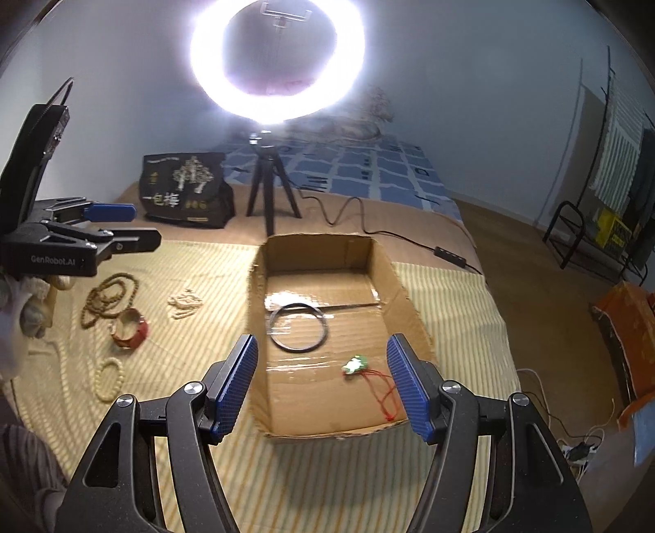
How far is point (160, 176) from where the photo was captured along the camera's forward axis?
17.06 inches

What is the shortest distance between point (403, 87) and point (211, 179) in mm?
1390

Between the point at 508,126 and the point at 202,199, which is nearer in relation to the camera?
the point at 202,199

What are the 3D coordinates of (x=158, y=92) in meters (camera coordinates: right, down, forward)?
(-0.556, -0.610, 0.550)

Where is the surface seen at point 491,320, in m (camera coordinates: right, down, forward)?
(0.270, 0.076, 0.330)

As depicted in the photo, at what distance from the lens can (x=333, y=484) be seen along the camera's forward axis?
0.575ft

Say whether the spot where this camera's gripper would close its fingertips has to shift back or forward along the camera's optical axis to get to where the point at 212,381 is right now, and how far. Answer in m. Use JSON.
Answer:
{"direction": "back", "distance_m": 0.051}

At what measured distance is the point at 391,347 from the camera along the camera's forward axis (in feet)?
0.364

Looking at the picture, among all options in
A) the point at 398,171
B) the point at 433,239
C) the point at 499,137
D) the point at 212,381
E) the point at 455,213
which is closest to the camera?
the point at 212,381

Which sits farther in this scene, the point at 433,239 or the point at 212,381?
the point at 433,239

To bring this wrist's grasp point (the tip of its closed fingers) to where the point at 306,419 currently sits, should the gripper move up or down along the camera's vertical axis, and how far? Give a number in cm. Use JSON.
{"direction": "down", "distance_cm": 11.1}

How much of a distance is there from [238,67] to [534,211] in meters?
2.113

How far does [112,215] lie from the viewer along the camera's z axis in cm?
18.2

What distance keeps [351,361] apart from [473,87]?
1.711 meters

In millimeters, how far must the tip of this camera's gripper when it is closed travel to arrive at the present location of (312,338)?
174

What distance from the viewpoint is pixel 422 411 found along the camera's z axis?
70mm

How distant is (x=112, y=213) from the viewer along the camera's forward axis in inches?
7.12

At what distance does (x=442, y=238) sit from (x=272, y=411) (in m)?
0.474

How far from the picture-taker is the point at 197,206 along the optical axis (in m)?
0.442

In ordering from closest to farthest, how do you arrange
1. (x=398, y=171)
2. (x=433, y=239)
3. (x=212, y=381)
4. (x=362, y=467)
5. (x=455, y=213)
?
1. (x=212, y=381)
2. (x=362, y=467)
3. (x=433, y=239)
4. (x=455, y=213)
5. (x=398, y=171)

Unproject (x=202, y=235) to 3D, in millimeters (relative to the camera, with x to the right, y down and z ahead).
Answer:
(-234, -72, 453)

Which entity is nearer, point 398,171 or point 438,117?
point 398,171

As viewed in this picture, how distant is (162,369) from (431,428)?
299mm

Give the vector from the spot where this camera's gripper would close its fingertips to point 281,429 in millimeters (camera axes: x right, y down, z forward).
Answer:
(-42, 119, 83)

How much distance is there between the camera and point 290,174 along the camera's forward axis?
0.739 meters

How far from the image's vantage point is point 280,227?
49.1 centimetres

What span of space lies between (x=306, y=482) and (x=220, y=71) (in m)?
0.537
